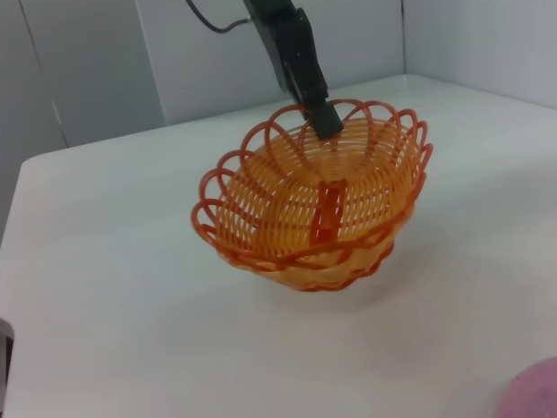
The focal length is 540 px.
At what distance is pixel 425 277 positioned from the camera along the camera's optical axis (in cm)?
34.5

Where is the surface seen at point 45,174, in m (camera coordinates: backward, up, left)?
(-0.649, 0.041, 0.275)

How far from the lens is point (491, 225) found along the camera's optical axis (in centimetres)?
39.4

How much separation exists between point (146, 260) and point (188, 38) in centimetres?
43.7

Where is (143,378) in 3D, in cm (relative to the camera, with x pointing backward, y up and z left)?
(-29.6, -9.1, 7.3)

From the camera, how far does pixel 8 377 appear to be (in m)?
0.314

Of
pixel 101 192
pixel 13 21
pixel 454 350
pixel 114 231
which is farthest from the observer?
pixel 13 21

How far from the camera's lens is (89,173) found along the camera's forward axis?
24.83 inches

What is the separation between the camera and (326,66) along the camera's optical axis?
0.826 meters

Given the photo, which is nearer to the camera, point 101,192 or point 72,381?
point 72,381

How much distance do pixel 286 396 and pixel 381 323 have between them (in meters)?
0.074

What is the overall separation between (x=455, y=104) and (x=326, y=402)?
20.29 inches

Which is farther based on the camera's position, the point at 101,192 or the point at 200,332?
the point at 101,192

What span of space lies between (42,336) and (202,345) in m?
0.109

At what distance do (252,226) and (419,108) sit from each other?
40.5cm

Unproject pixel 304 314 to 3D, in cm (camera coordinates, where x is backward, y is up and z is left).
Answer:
(-32.7, -6.4, -1.5)

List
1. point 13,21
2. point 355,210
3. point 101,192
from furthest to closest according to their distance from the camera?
point 13,21 → point 101,192 → point 355,210

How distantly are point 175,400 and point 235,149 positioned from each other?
40.1 cm

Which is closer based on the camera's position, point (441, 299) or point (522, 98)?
point (441, 299)

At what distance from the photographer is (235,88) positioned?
80.0cm

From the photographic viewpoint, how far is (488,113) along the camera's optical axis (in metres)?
0.632

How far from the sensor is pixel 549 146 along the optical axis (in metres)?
0.515

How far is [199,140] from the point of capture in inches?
27.28
